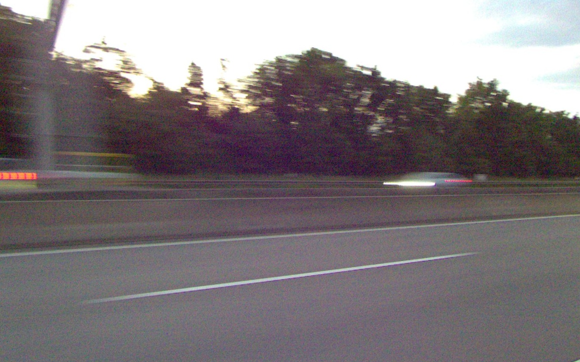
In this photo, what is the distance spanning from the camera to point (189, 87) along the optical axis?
42.6 m

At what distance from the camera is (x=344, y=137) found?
4567 centimetres

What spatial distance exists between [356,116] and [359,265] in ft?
141

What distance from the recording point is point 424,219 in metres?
13.8

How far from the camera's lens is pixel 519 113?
6244 centimetres

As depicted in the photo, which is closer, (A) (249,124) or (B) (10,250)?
(B) (10,250)

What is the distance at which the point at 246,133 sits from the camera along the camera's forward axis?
1546 inches

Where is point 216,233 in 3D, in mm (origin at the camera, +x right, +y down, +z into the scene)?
(-1736, 1181, 9796)

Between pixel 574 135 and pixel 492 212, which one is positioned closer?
pixel 492 212

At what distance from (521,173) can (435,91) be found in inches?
920

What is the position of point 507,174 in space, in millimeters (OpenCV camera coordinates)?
(33626, -976, 65935)

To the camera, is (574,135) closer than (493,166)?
No

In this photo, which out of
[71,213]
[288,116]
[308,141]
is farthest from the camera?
[288,116]

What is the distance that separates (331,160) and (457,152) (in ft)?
81.0

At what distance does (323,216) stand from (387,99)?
40.1 meters

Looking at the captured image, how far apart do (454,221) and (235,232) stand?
26.2ft

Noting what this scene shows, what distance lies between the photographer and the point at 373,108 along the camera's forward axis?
4892cm

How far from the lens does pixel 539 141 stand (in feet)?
226

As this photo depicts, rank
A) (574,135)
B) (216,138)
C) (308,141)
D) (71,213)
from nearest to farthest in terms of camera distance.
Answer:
(71,213) → (216,138) → (308,141) → (574,135)

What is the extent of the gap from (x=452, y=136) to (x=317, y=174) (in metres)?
25.3

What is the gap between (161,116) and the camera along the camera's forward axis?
33.3 metres

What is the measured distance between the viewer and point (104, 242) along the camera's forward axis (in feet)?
27.8

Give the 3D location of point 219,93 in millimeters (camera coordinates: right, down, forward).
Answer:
(-7304, -8720, 42820)
